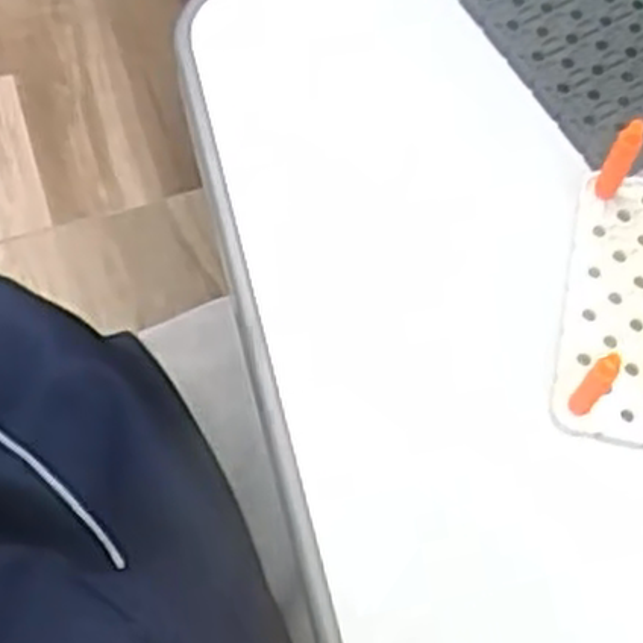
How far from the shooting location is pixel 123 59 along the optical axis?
107.8 centimetres

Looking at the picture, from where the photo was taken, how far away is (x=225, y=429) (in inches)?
17.52

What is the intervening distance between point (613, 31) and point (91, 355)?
226 mm

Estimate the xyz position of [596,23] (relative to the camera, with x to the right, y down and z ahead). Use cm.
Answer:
(8.1, -8.8, 31.4)

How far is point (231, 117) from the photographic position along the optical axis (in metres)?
0.343

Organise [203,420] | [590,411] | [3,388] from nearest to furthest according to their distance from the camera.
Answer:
[590,411], [3,388], [203,420]

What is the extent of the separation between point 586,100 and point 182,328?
23.2cm

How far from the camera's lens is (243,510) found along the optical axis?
43.4 centimetres

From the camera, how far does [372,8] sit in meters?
0.329

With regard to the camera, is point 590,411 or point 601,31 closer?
point 590,411

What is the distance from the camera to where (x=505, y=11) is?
313 millimetres

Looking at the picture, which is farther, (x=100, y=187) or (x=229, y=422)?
(x=100, y=187)

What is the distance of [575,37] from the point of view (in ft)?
1.020

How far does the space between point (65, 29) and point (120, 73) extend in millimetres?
64

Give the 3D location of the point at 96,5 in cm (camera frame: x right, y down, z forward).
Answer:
(-21.0, -29.6, 103.3)

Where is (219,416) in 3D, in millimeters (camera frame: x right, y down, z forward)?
(-41, 38, 446)

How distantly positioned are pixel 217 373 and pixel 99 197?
1.874 ft

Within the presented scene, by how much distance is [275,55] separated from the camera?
0.335m

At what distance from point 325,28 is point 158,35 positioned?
0.763 metres

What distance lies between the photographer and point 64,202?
3.236ft

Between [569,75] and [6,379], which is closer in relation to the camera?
[569,75]

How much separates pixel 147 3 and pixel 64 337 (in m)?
0.680

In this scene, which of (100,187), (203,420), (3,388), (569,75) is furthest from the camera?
(100,187)
